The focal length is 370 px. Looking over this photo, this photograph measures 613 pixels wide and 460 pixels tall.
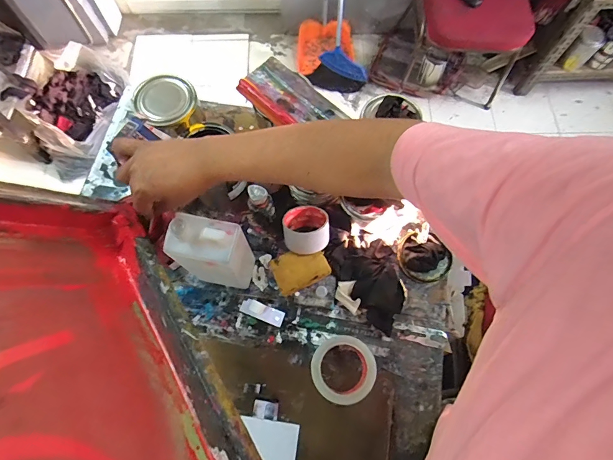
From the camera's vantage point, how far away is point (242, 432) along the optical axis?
0.402 m

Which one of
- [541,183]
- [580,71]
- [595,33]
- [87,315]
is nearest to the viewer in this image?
[541,183]

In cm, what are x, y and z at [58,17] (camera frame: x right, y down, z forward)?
(-120.9, -103.9, 179.3)

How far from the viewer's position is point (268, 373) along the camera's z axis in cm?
64.5

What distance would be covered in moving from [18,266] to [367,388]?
506 millimetres

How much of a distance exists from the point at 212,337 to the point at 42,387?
34.4 cm

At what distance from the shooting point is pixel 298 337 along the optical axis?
66.5cm

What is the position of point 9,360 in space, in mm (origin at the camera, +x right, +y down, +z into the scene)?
(-268, 118, 332)

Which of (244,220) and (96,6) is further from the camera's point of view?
(96,6)

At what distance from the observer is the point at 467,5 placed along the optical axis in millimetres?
1451

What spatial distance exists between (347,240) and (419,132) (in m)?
0.369

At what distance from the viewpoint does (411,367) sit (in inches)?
25.45

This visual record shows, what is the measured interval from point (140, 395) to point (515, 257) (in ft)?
1.268

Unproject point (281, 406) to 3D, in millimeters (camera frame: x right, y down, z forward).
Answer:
(-43, 301, 627)

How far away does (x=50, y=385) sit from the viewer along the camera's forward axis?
1.109 ft

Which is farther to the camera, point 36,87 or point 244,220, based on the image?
point 36,87

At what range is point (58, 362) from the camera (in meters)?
0.359

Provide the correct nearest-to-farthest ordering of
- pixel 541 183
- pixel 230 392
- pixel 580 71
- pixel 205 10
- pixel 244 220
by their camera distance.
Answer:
pixel 541 183 → pixel 230 392 → pixel 244 220 → pixel 580 71 → pixel 205 10

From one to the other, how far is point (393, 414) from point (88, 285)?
1.670ft

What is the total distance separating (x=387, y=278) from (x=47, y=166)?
1.837 meters

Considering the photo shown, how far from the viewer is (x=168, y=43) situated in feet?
6.517

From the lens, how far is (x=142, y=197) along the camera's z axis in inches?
17.78

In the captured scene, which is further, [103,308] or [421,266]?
[421,266]
